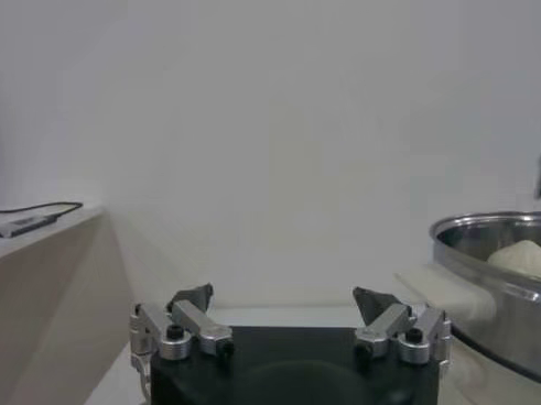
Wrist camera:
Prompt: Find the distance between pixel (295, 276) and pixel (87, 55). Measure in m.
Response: That's roughly 0.540 metres.

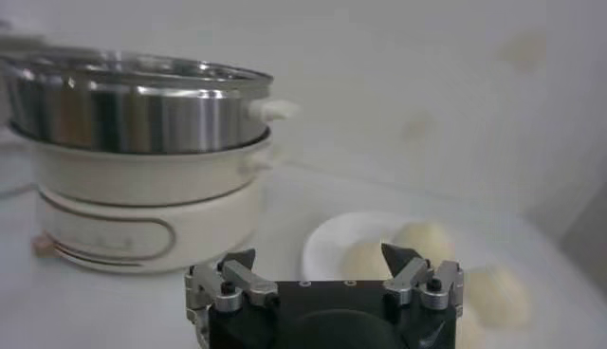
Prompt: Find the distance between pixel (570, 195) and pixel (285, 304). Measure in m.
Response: That's roughly 0.709 metres.

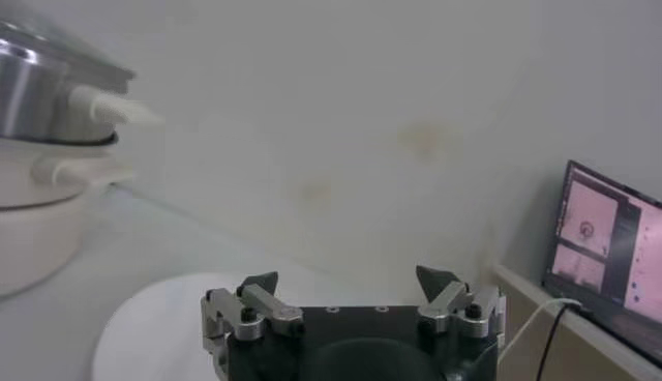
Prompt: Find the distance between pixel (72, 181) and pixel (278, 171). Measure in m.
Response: That's roughly 0.397 metres.

